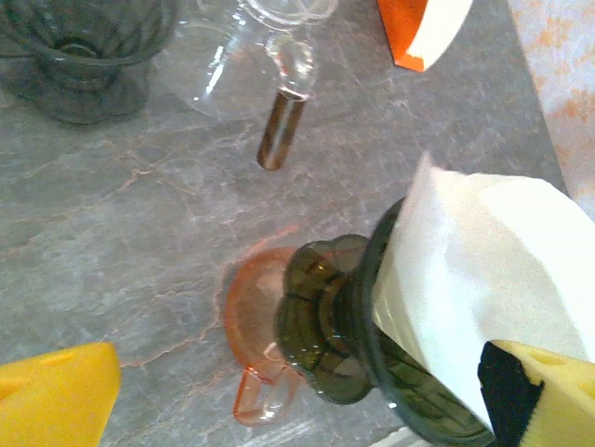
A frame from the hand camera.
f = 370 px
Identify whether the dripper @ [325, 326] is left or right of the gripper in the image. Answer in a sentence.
That's right.

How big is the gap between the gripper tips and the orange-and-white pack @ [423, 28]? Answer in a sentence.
I estimate 0.43 metres.

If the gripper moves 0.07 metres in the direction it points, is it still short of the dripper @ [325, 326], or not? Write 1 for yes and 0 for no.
1

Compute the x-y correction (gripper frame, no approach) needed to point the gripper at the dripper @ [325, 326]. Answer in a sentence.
It's 0.02 metres to the right and 0.07 metres down.

